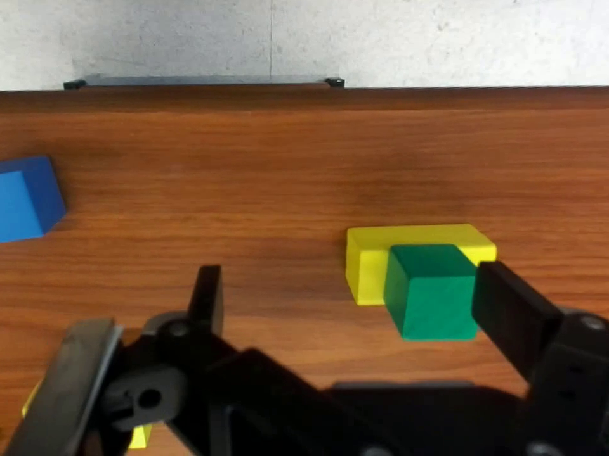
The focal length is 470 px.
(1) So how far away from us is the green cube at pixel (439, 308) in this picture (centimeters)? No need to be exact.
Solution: It's about 19 cm away.
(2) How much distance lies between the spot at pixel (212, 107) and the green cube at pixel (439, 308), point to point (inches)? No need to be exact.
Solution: It's about 5 in.
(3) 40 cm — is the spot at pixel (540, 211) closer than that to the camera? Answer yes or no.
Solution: Yes
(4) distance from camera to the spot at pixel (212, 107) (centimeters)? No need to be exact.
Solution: Close to 21 cm.
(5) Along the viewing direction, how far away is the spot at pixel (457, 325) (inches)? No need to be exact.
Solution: Estimated at 8 in.
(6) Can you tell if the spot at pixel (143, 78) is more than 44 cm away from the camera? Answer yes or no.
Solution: Yes
